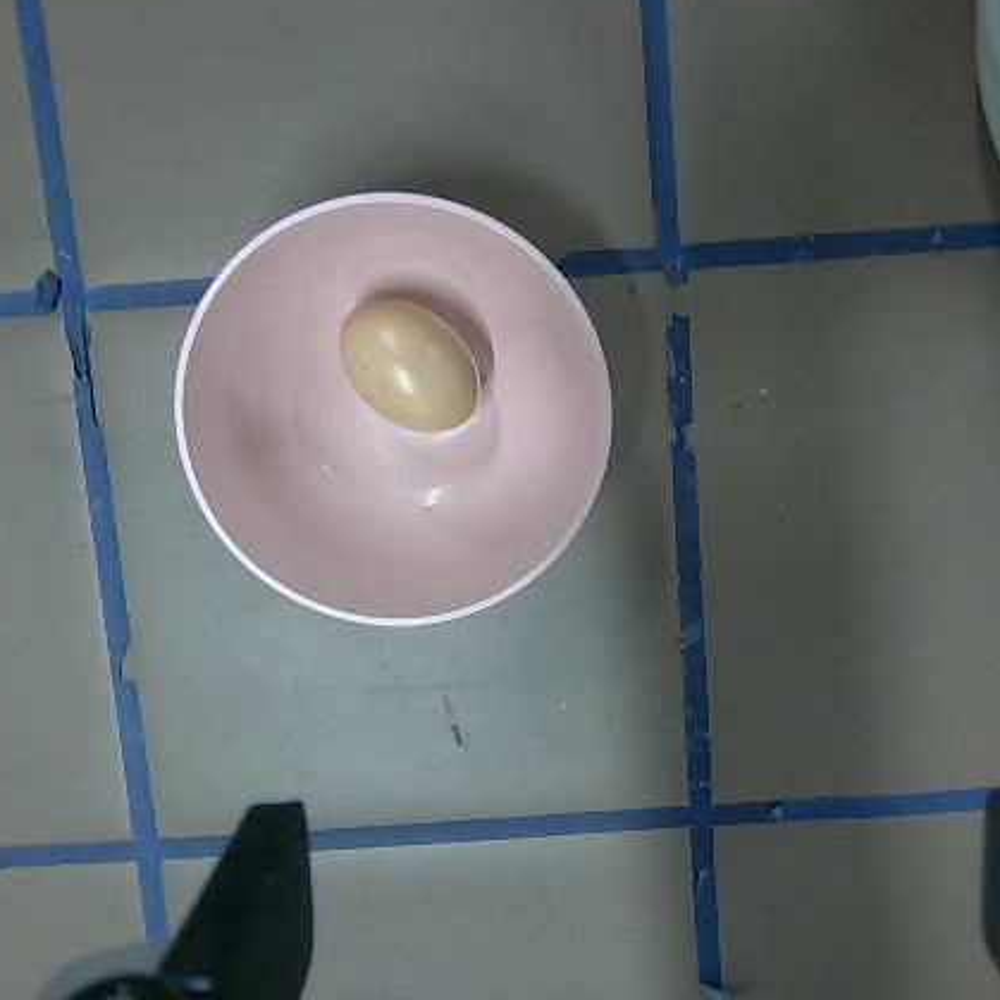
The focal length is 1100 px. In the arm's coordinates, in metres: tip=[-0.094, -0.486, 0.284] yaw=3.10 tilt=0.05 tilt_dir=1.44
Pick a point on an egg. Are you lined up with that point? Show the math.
Egg: at (411, 366)
Spot straight below the gripper: (591, 490)
Gap right in the image ≈ -0.064 m
Gap up in the image ≈ 0.042 m
Image right, in the arm's axes = (cos(yaw), sin(yaw)) = (cos(3.10), sin(3.10)) = (-0.999, 0.042)
Image up, in the arm's axes = (-sin(yaw), cos(yaw)) = (-0.042, -0.999)
Move = gap right * image right + gap up * image up = -0.064 * (-0.999, 0.042) + 0.042 * (-0.042, -0.999) = (0.062, -0.045) m
New position = tip + move = (-0.094, -0.486) + (0.062, -0.045) = (-0.032, -0.531) m
Length of the move = sqrt(0.062^2 + (-0.045)^2) = 0.077 m
Lined up (within 0.02 m)? 0.077 >= 0.02, so no
